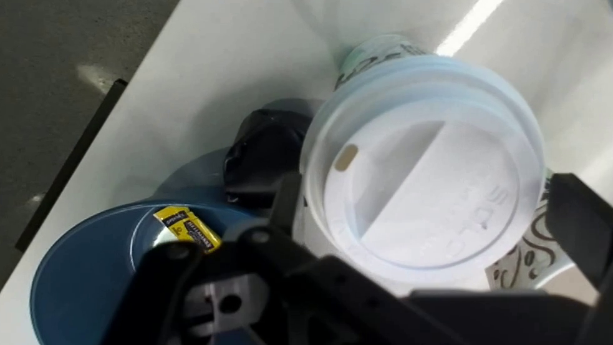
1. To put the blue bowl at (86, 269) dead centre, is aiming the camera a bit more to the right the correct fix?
no
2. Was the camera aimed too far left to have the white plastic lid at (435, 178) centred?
yes
